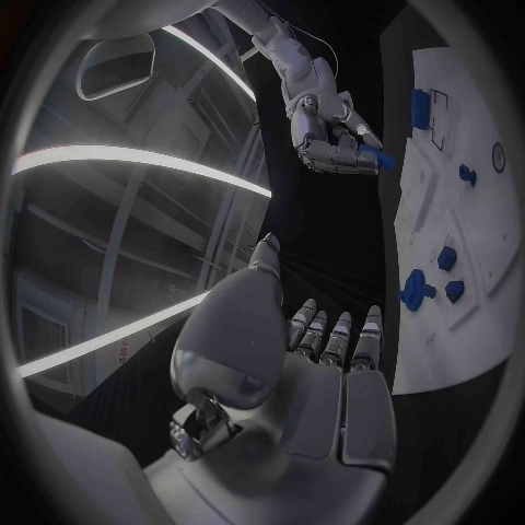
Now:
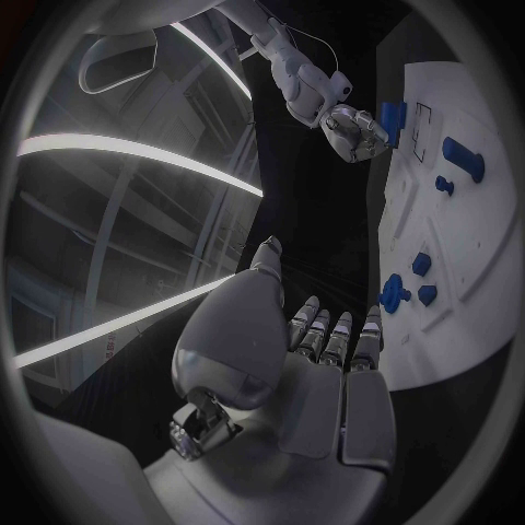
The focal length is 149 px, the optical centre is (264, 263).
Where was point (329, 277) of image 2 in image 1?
[342, 275]
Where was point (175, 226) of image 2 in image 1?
[185, 231]
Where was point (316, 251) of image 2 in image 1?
[328, 248]
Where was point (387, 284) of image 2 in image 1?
[409, 281]
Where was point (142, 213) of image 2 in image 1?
[152, 220]
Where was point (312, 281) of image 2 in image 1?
[325, 280]
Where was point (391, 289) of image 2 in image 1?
[413, 285]
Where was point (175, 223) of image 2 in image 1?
[185, 228]
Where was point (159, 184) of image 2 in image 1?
[167, 190]
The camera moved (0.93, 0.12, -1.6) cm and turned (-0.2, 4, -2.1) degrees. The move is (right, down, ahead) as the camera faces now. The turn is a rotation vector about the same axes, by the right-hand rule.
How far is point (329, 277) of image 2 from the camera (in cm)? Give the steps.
Match in image 1: (342, 275)
Lens distortion: too large to triangulate
Depth: about 111.8 cm
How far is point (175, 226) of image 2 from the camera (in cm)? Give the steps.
Match in image 1: (185, 231)
Lens distortion: too large to triangulate
Depth: about 225.4 cm
